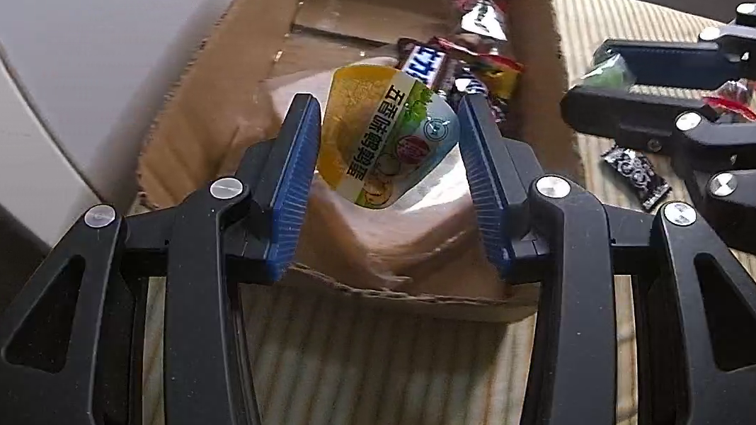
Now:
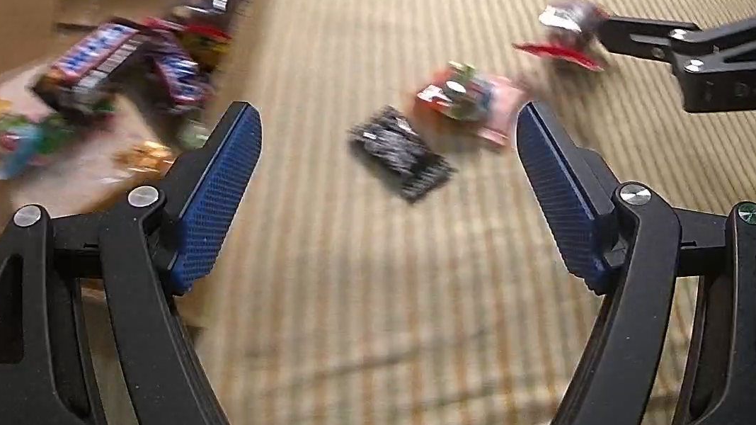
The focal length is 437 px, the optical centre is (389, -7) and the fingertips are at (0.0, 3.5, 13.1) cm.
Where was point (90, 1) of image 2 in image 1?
[329, 6]
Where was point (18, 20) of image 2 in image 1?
[265, 17]
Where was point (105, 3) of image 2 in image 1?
[345, 11]
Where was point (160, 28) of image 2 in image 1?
[458, 52]
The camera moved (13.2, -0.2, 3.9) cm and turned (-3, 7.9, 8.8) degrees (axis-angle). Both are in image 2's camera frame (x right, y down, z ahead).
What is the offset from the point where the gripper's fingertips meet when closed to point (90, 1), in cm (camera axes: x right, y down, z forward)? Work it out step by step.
Match in image 1: (329, 6)
Lens distortion: too large to triangulate
Depth by eye ≈ 26.4 cm
Right of the camera ≈ -21.7 cm
Down from the camera ≈ 0.5 cm
Offset = (right, down, depth) - fingertips = (-21.7, 0.5, 26.4) - (0.0, 3.5, 13.1) = (-21.7, -3.0, 13.3) cm
Would the fingertips close on that exact spot? no
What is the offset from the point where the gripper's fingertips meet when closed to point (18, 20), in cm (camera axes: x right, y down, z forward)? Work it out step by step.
Match in image 1: (265, 17)
Lens distortion: too large to triangulate
Depth by eye ≈ 20.3 cm
Right of the camera ≈ -23.7 cm
Down from the camera ≈ 1.7 cm
Offset = (right, down, depth) - fingertips = (-23.7, 1.7, 20.3) - (0.0, 3.5, 13.1) = (-23.7, -1.8, 7.2) cm
Would the fingertips close on that exact spot? no
